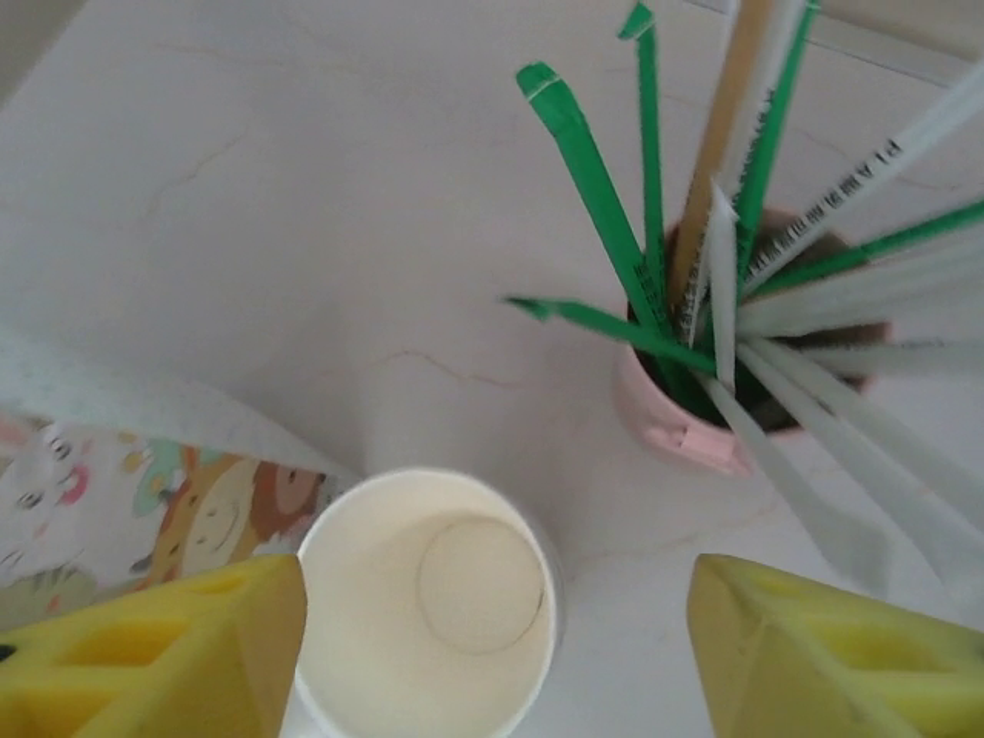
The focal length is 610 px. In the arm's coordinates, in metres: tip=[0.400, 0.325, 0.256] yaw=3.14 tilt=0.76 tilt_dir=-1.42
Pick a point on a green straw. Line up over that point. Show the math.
Green straw: pixel (958, 219)
Going straight down, the gripper lands at: (539, 564)
Offset right in the image ~ 0.130 m
Offset up in the image ~ 0.101 m
Image right, in the arm's axes = (cos(yaw), sin(yaw)) = (cos(3.14), sin(3.14)) = (-1.000, 0.002)
Image up, in the arm's axes = (-sin(yaw), cos(yaw)) = (-0.002, -1.000)
Move = offset right * image right + offset up * image up = 0.130 * (-1.000, 0.002) + 0.101 * (-0.002, -1.000) = (-0.130, -0.101) m
Goal = tip + move = (0.400, 0.325) + (-0.130, -0.101) = (0.270, 0.224) m
Length of the move = sqrt((-0.130)**2 + (-0.101)**2) = 0.165 m
Lined up to begin with (within 0.02 m)? 0.165 >= 0.02, so no
